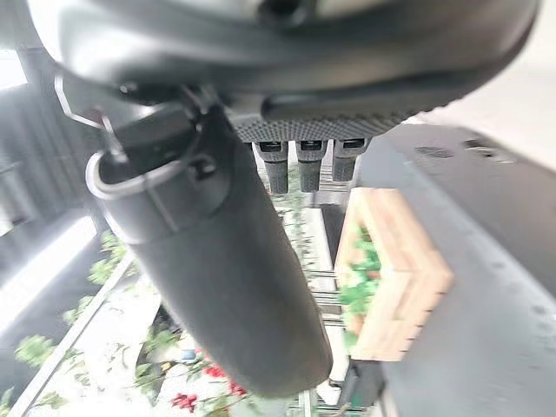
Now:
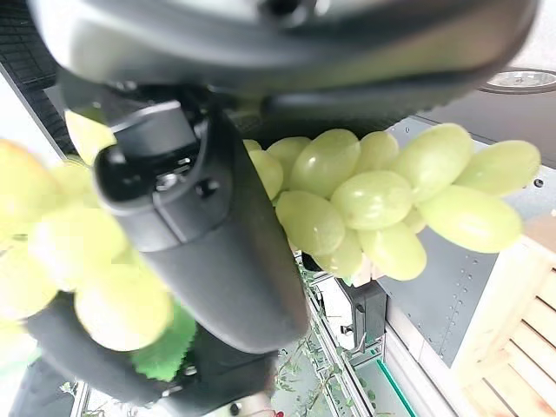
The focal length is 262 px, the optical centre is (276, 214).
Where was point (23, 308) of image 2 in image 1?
out of view
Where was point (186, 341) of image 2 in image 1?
out of view
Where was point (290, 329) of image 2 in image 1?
moved
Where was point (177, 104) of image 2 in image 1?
moved
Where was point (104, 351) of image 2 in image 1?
out of view
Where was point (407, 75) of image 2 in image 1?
on the gripper
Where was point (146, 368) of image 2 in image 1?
out of view
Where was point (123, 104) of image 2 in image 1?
moved
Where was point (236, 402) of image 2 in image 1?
out of view
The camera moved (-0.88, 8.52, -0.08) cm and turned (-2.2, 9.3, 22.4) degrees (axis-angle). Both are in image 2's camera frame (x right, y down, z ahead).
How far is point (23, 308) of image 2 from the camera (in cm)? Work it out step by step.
Match in image 1: out of view, so can't triangulate
Depth ≈ 8.4 cm
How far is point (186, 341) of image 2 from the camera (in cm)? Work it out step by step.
Match in image 1: out of view, so can't triangulate
Depth ≈ 14.0 cm
